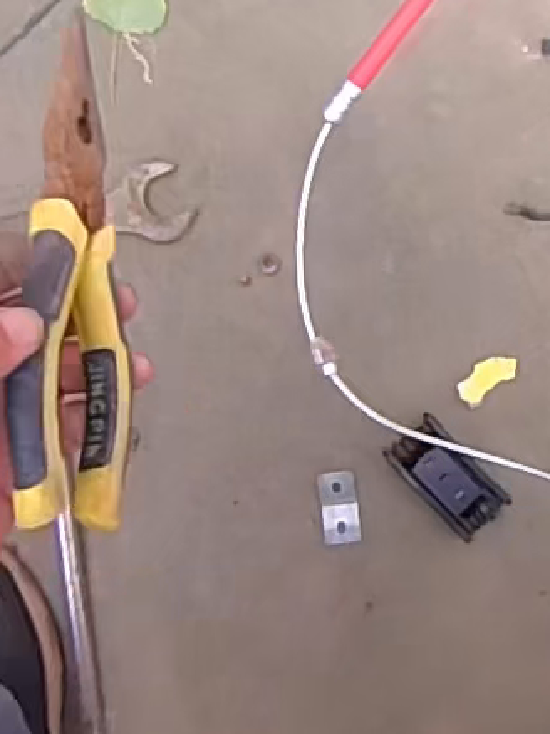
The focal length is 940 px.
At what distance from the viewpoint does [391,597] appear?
674 mm

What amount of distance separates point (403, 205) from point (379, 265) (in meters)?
0.048

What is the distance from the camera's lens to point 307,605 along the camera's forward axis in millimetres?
684

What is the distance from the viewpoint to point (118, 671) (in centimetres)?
69.5

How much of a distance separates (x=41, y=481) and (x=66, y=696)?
435 mm

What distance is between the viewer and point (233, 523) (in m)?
0.691

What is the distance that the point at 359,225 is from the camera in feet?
2.270

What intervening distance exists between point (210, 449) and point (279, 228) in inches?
6.63

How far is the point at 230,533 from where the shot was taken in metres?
0.692

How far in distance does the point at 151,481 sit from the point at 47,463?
380mm

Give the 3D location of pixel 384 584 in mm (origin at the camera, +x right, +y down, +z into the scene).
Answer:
(81, 153, 676)

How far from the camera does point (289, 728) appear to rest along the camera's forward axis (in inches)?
26.75

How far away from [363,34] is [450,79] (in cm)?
7.7

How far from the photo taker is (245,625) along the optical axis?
68.7 centimetres

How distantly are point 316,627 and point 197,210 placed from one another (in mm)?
311

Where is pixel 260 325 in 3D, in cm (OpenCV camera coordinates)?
(-0.8, -3.1, 69.3)

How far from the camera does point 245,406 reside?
690 mm

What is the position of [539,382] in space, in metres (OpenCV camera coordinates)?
(0.191, 0.011, 0.661)
